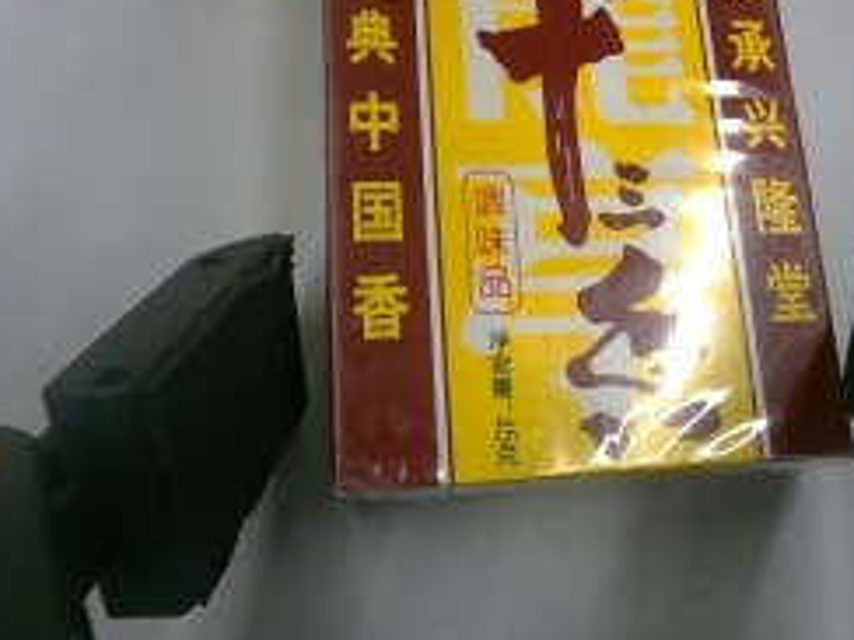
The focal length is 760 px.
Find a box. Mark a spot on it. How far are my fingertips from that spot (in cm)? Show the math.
Where the fingertips would meet: pixel (561, 282), depth ≈ 10.8 cm
Box: pixel (575, 292), depth ≈ 8.6 cm
Ahead = object depth - fingertip depth = 8.6 - 10.8 = -2.2 cm
Right of the fingertips ≈ 0.1 cm
Down from the fingertips ≈ 0.2 cm
Distance = √(ahead² + right² + down²) = √((-2.2)² + 0.1² + 0.2²) = 2.2 cm
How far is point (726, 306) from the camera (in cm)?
8.9
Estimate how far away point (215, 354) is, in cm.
7.2
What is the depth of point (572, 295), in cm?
8.6
